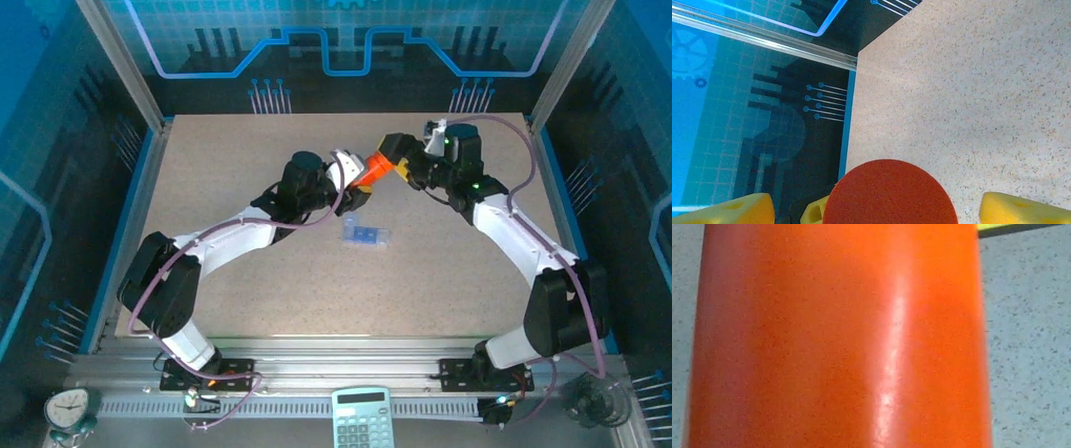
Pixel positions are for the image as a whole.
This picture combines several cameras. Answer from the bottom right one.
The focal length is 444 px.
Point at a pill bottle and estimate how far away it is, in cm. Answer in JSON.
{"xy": [837, 324], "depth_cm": 5.9}
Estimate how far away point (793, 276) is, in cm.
6.1
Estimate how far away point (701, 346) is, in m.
0.067
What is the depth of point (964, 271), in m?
0.069
